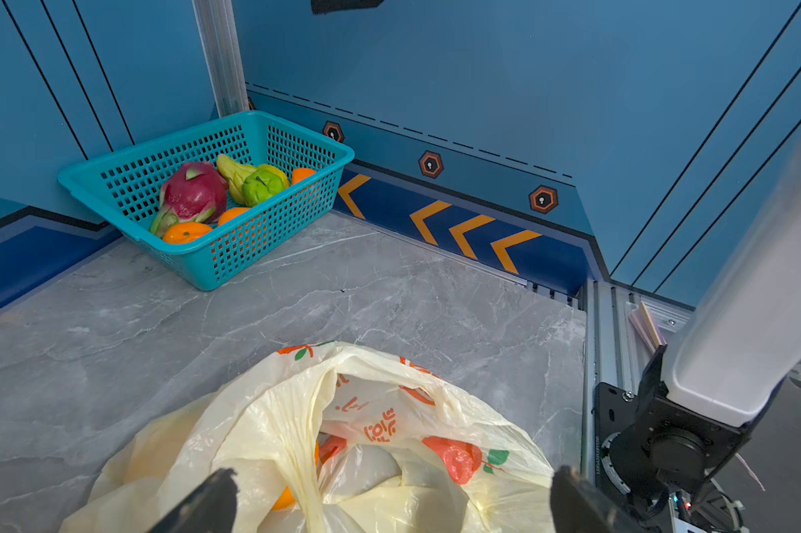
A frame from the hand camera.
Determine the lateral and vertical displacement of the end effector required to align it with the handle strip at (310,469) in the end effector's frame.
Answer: left 5.1 cm, down 9.7 cm
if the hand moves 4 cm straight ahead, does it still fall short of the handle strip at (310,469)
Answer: yes
